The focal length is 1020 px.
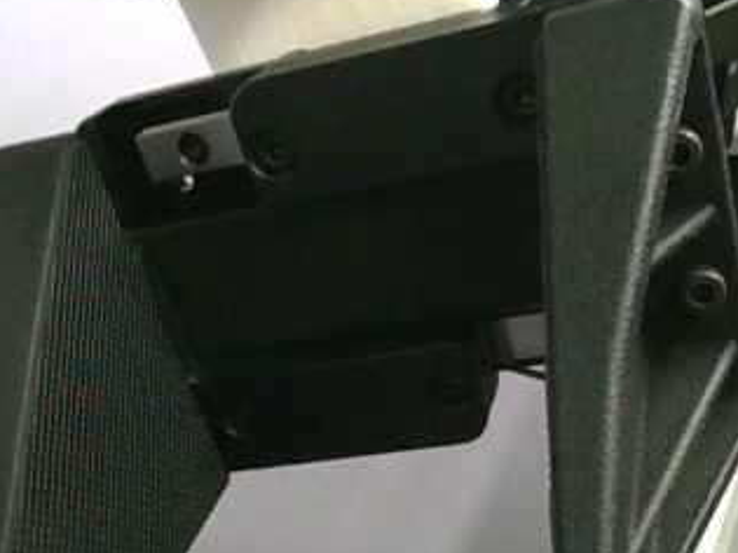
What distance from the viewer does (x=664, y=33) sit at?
128 mm

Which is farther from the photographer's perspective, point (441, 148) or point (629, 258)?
point (441, 148)

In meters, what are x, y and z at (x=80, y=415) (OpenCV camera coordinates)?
(-0.038, 0.019, 0.139)

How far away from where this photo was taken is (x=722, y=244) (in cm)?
14.6

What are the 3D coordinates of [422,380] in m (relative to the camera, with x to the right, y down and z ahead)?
(0.009, 0.016, 0.156)

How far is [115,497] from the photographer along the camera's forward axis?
14.0 centimetres

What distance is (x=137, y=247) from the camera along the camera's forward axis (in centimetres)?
15.9

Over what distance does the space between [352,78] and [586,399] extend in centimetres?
6.0

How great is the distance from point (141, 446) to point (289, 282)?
0.033 metres

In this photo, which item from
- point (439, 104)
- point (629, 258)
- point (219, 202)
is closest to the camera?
point (629, 258)

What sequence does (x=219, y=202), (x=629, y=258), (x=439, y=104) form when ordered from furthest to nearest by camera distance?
1. (x=219, y=202)
2. (x=439, y=104)
3. (x=629, y=258)

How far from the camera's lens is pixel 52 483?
0.131m

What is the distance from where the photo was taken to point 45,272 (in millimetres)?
142

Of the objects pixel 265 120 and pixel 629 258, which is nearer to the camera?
pixel 629 258

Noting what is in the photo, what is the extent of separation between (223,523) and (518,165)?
0.684 meters

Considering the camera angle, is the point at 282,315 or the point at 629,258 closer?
the point at 629,258

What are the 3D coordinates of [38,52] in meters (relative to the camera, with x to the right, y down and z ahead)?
(-0.221, -0.150, 0.725)

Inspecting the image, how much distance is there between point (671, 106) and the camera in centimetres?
12.4

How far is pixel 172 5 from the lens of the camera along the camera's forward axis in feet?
2.318

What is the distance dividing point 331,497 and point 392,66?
2.161ft

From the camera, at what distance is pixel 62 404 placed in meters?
0.136

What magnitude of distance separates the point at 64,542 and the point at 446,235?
0.218ft

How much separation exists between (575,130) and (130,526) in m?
0.080
